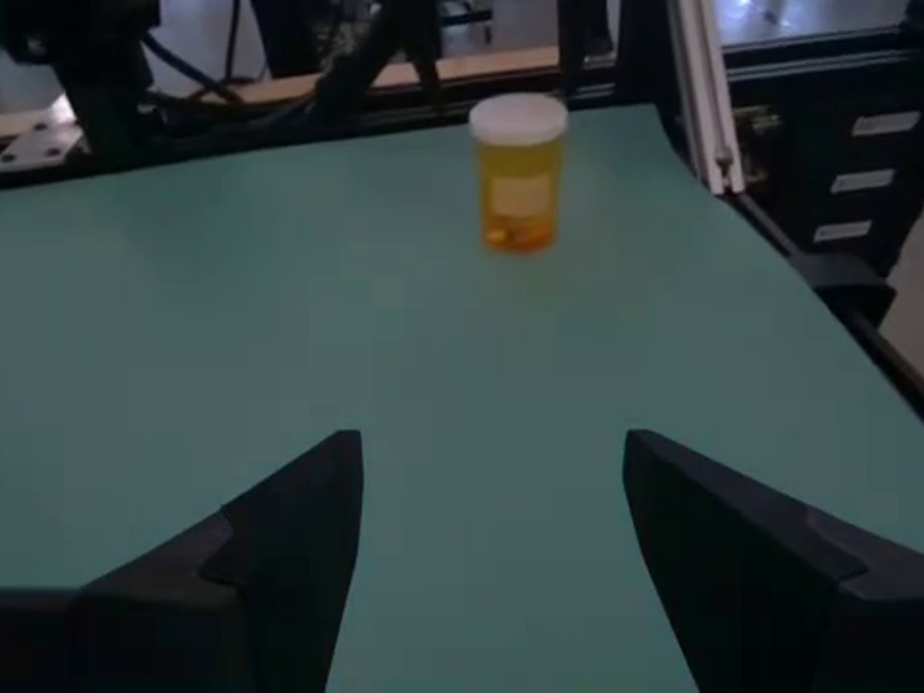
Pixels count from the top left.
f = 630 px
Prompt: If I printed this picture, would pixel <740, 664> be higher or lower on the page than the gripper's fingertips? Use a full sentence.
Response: Pixel <740, 664> is lower in the picture.

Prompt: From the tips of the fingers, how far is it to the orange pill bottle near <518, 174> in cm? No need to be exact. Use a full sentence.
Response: From the end effector fingertips to the orange pill bottle near <518, 174> it is 20 cm.

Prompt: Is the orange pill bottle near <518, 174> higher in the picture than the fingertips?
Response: Yes.

